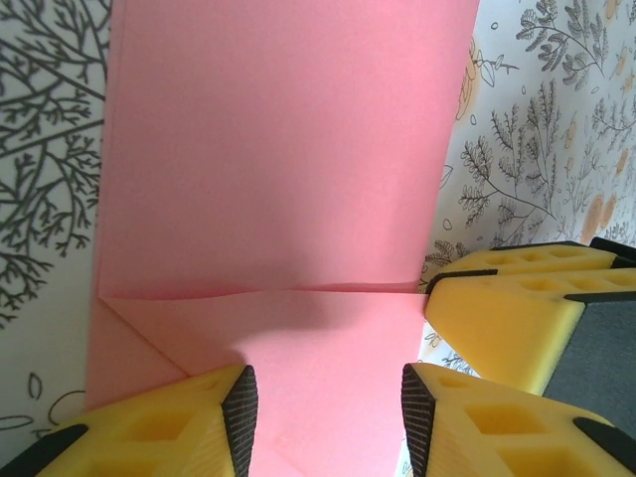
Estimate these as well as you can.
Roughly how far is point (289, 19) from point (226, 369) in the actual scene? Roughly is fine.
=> The actual distance between point (289, 19) and point (226, 369) is close to 0.07 m.
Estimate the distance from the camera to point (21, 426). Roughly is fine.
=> In this image, the depth of point (21, 426) is roughly 0.06 m.
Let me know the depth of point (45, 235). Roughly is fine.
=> Seen from the camera, point (45, 235) lies at a depth of 0.06 m.
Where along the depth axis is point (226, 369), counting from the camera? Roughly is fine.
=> The distance between the camera and point (226, 369) comes out to 0.09 m.
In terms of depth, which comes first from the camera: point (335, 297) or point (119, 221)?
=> From the camera's viewpoint, the closer of point (335, 297) and point (119, 221) is point (119, 221).
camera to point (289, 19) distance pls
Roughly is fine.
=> From where the picture was taken, point (289, 19) is about 0.08 m away.
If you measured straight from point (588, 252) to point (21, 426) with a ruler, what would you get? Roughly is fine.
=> Taking depth into account, point (588, 252) and point (21, 426) are 0.16 m apart.
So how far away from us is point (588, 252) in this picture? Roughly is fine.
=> The range from the camera to point (588, 252) is 0.14 m.
